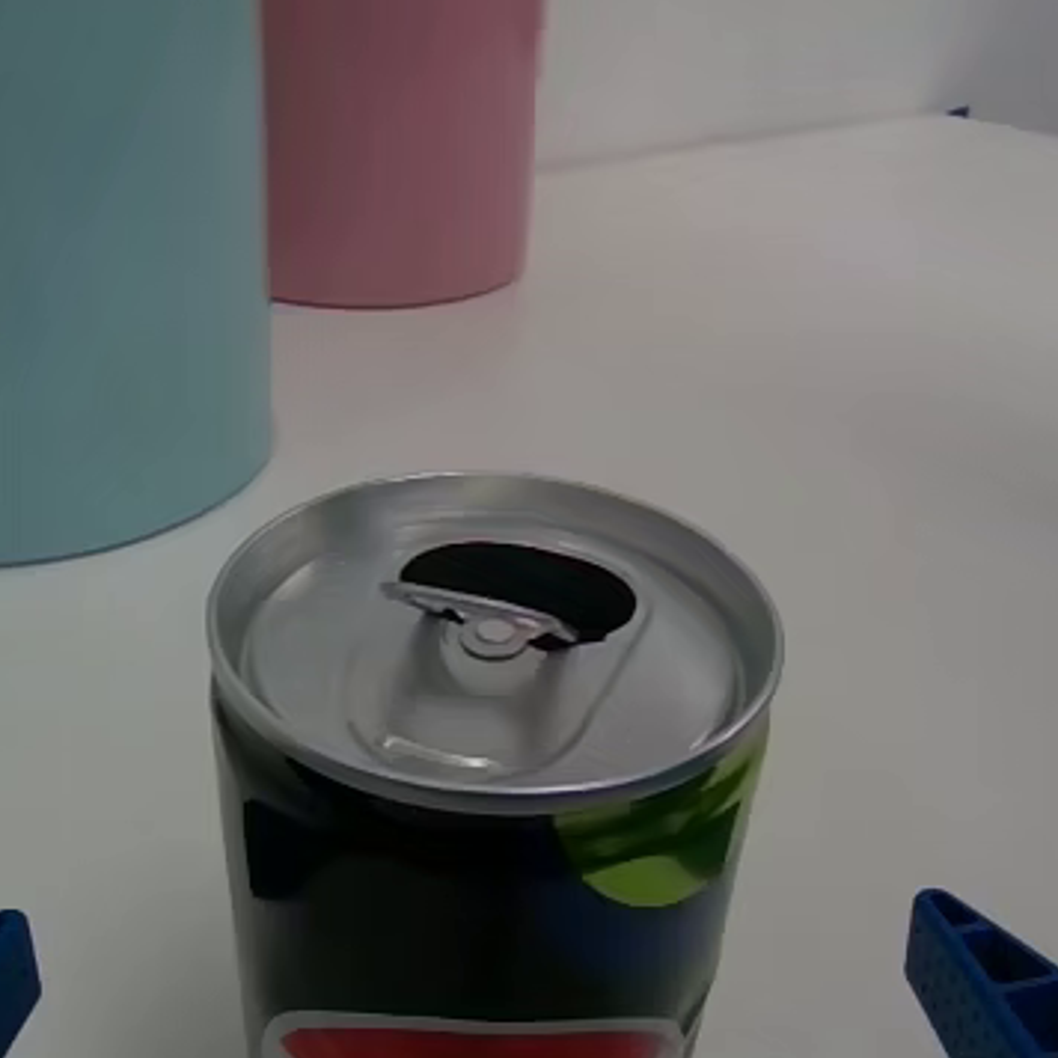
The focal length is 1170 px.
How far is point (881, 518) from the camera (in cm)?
34.3
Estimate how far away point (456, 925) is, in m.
0.10
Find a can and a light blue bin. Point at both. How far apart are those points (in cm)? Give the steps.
Can: pixel (485, 821), depth ≈ 9.0 cm
Light blue bin: pixel (19, 194), depth ≈ 25.5 cm
Difference in the image plane ≈ 14.8 cm
Depth difference = 25.5 − 9.0 = 16.5 cm
Straight-line distance = √(difference in the image plane² + depth difference²) = √(14.8² + 16.5²) = 22.2 cm
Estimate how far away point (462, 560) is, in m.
0.12
